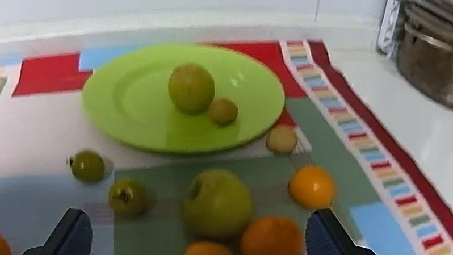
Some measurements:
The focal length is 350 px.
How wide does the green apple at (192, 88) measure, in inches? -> Approximately 2.0in.
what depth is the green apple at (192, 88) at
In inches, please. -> Approximately 13.6in.
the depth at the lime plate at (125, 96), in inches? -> Approximately 15.4in.
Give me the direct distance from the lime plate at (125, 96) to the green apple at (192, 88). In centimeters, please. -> Approximately 8.8cm.
